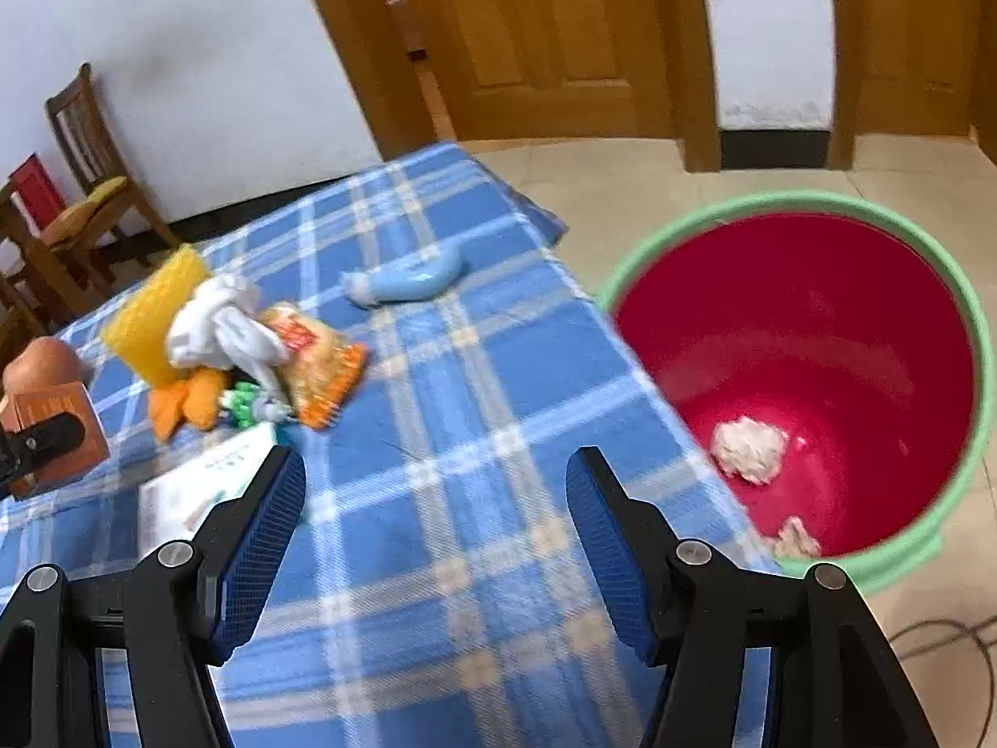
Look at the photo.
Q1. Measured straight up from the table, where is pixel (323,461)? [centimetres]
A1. Its height is 0.0 cm.

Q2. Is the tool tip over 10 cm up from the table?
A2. nope

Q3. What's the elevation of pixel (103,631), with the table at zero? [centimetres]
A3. Its height is 11.6 cm.

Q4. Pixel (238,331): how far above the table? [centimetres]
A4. It's 5.0 cm up.

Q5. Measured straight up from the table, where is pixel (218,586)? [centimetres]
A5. It's 11.0 cm up.

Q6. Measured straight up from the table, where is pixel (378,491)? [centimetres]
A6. It's 0.0 cm up.

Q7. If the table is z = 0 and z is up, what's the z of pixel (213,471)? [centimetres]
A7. It's 2.1 cm up.

